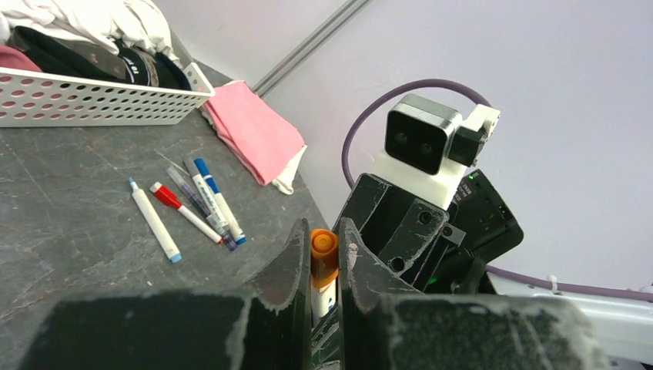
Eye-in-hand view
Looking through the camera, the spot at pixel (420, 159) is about 22.3 centimeters away.
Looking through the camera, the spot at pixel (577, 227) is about 60.0 centimeters away.
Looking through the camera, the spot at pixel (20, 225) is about 27.1 centimeters away.
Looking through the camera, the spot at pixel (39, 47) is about 26.9 centimeters away.
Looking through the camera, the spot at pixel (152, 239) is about 36.6 centimeters away.
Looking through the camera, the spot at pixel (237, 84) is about 73.2 centimeters away.
